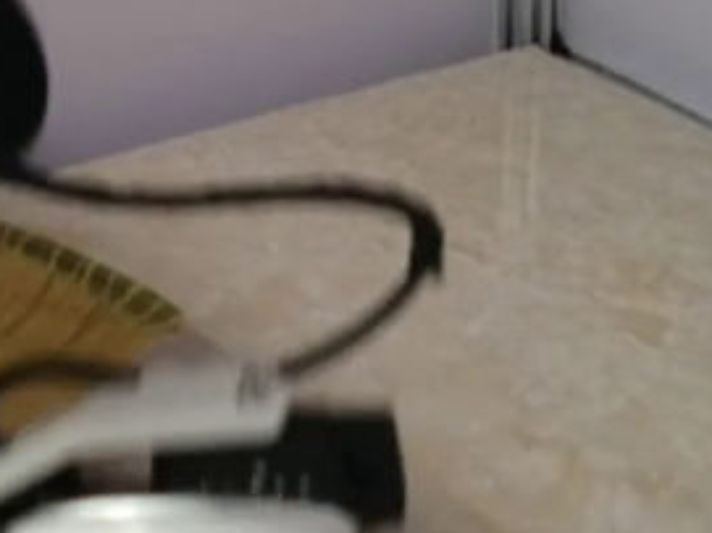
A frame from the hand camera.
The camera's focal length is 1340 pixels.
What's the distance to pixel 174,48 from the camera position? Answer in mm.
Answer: Close to 892 mm.
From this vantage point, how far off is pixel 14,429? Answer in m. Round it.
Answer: The camera is 0.55 m from pixel 14,429.
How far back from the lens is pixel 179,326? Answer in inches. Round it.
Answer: 24 in, roughly.
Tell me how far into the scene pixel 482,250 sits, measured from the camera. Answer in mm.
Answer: Roughly 720 mm from the viewpoint.
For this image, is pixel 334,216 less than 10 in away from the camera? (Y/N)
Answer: N
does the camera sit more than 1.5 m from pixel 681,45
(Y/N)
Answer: N
